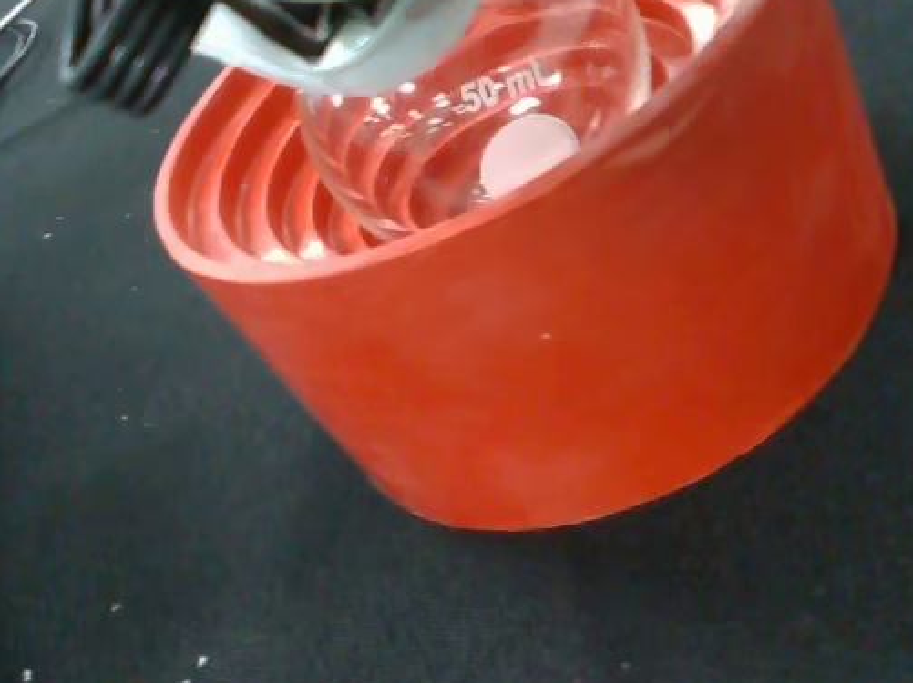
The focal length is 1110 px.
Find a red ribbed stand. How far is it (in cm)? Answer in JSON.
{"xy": [584, 348], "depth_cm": 12.4}
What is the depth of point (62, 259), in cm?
28.2
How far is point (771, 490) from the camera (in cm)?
13.6
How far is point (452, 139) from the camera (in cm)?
14.3
